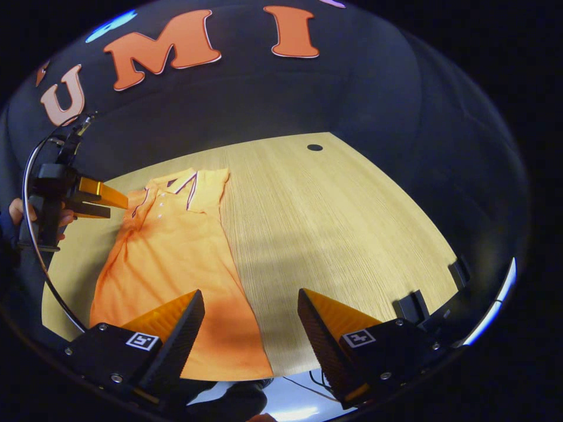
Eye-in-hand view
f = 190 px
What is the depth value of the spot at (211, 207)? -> 382 mm
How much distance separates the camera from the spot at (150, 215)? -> 368 mm
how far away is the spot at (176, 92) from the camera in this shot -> 406 mm
